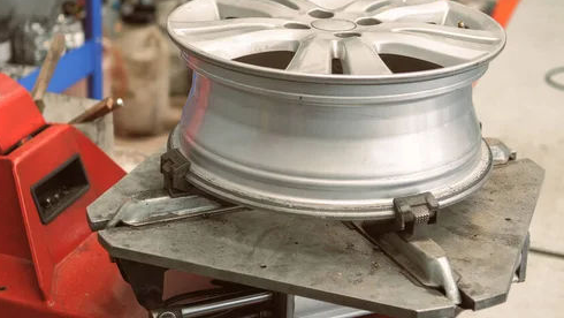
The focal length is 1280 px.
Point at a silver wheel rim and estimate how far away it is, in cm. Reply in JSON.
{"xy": [338, 108], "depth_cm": 164.2}
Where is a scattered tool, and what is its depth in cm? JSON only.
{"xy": [98, 111], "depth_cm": 207.7}
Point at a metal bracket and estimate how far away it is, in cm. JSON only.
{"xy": [165, 209], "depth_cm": 171.5}
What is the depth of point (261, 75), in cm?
163.1
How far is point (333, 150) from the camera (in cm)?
165.3
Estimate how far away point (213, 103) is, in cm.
171.8
